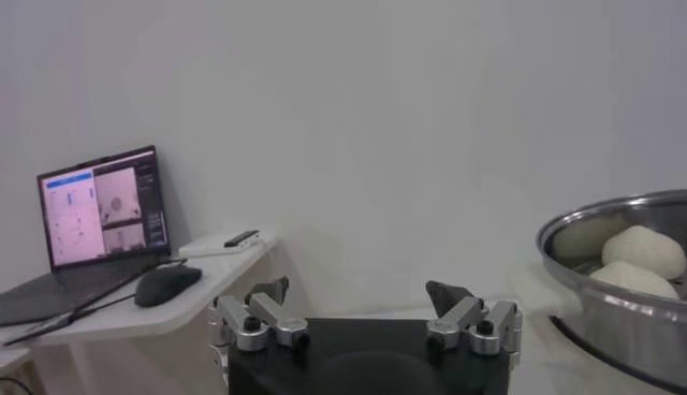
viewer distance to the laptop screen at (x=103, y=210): 869 millimetres
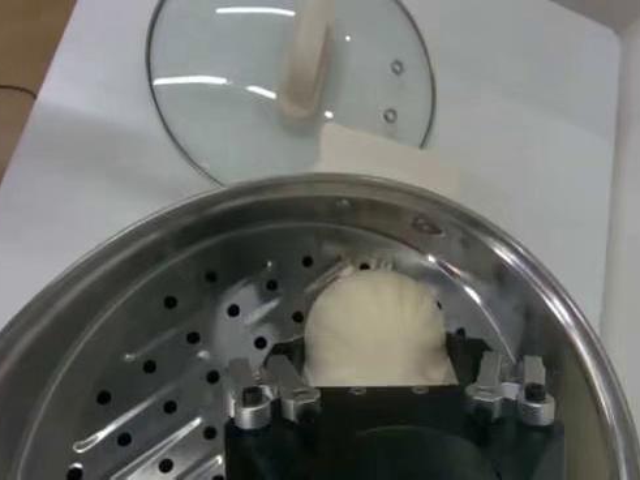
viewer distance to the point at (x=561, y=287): 207 millimetres
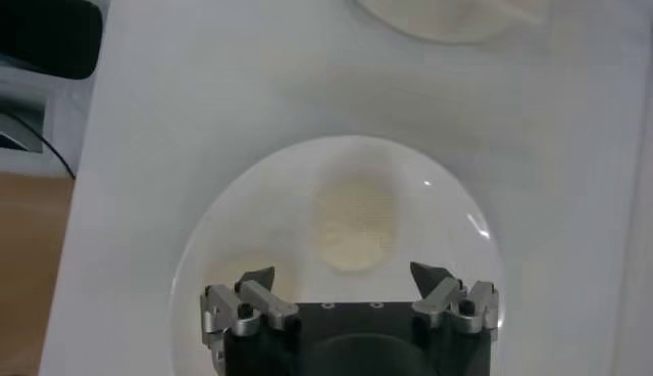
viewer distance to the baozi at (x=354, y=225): 329 millimetres
